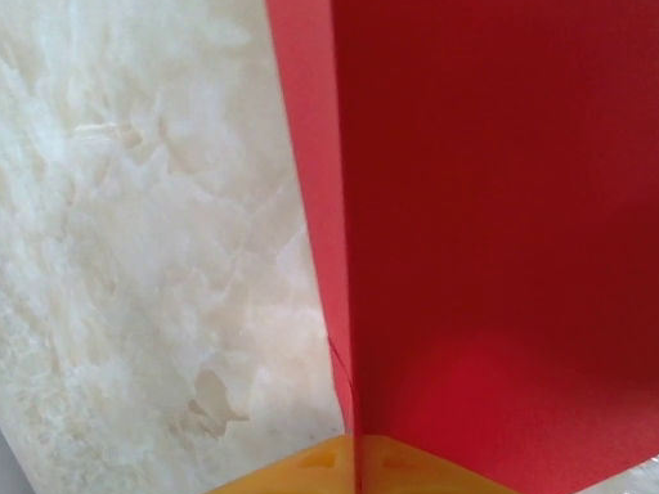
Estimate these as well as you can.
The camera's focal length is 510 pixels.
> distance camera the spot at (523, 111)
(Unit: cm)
Estimated at 8.5cm.
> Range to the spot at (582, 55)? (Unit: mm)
About 78mm from the camera.
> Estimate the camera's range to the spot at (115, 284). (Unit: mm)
236mm from the camera.
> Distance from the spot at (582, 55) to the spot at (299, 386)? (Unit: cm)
Estimated: 12.5cm.
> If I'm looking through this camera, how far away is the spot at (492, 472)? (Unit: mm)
Roughly 111mm.
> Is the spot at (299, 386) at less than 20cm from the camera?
Yep.
